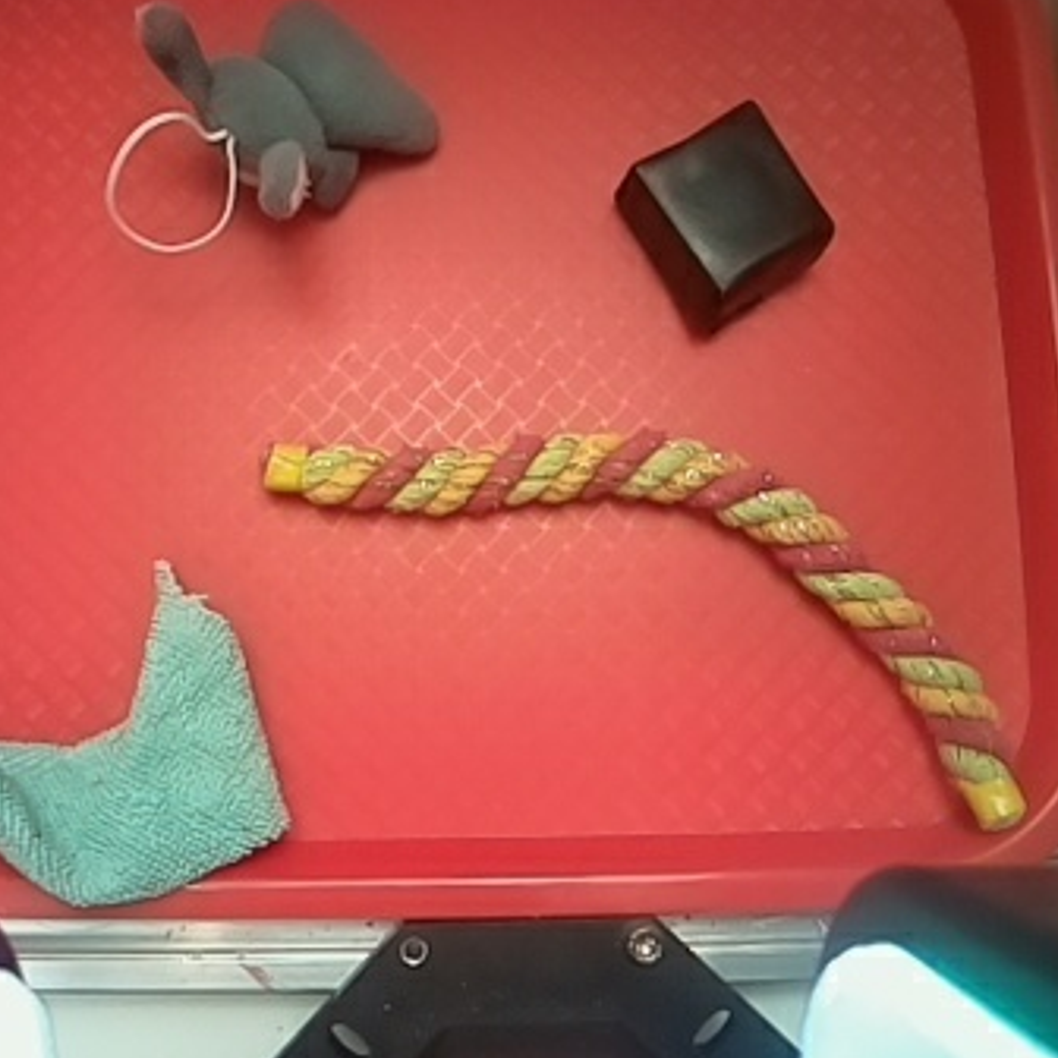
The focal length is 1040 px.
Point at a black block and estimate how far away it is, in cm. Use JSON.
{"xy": [725, 209], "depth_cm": 29.2}
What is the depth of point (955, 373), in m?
0.309
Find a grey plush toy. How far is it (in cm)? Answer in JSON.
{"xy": [281, 114], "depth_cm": 28.7}
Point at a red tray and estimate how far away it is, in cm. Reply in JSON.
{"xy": [373, 864], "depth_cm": 29.2}
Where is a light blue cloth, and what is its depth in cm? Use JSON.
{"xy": [96, 760], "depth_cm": 29.0}
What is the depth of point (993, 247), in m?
0.311
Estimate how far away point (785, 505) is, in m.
0.296
